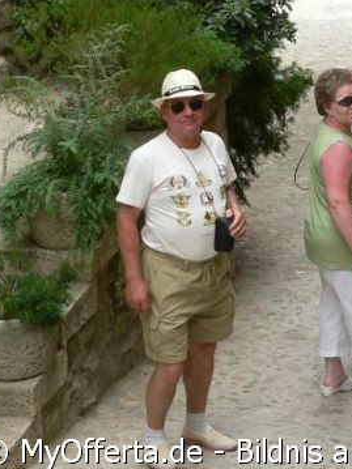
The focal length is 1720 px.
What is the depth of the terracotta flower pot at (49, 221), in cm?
664.8
